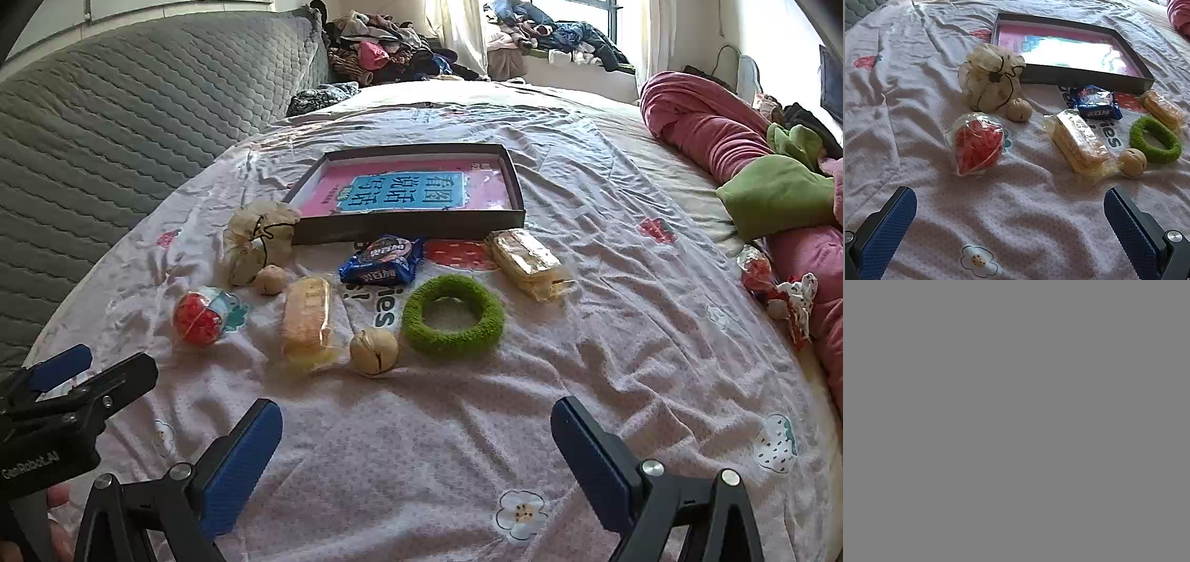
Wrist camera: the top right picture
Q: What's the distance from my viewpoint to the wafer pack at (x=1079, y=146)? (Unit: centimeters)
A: 22.6 cm.
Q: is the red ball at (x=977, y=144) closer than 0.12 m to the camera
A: No.
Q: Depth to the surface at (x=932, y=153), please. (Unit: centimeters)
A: 22.8 cm.
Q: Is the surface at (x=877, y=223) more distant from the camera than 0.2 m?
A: No.
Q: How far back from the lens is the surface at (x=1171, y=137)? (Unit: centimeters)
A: 25.5 cm.
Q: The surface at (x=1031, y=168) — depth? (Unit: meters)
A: 0.230 m.
